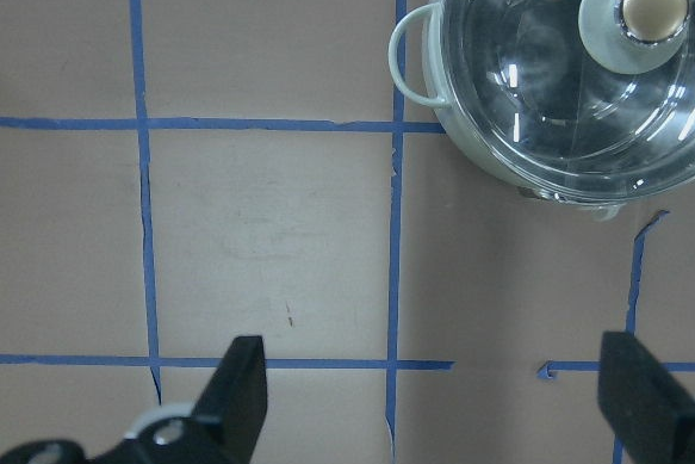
> The lid near (602,50) sits on which side of the fingers, left or right?
[1] left
[2] right
[2] right
> would 30 centimetres of forward travel leave the gripper short of the lid near (602,50)
[1] No
[2] Yes
[1] No
